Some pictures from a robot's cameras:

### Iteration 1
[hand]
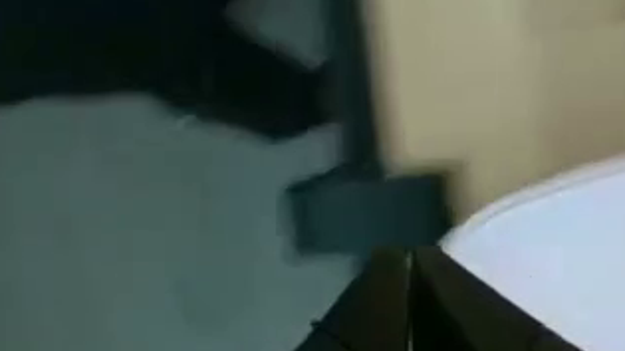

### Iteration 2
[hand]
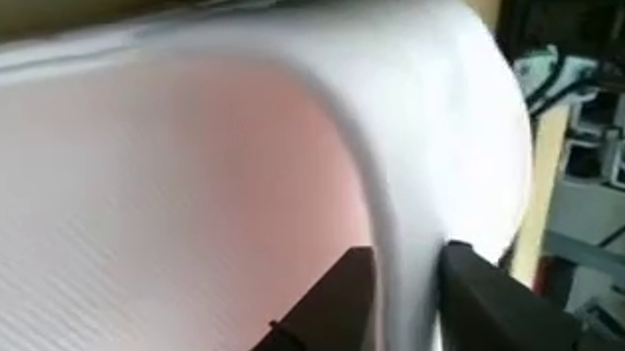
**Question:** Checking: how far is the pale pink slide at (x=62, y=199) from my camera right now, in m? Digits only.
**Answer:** 0.121

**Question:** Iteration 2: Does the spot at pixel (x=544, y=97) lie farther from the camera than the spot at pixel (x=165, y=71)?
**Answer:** Yes.

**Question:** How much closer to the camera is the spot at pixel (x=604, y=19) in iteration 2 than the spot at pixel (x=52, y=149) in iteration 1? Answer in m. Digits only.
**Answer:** 0.791

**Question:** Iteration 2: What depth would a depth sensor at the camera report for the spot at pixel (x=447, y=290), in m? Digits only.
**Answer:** 0.094

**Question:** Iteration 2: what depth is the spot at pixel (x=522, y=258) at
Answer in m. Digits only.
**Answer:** 0.666

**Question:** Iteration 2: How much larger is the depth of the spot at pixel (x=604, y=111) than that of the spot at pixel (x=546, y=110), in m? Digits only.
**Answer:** 1.566

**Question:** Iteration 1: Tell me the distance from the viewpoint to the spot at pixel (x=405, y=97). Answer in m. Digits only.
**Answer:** 0.195

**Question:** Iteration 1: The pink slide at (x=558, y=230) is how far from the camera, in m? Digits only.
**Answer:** 0.151

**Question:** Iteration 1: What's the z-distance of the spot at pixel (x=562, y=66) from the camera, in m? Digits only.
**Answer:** 0.172

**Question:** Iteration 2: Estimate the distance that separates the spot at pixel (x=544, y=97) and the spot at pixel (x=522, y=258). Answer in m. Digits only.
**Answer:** 0.189

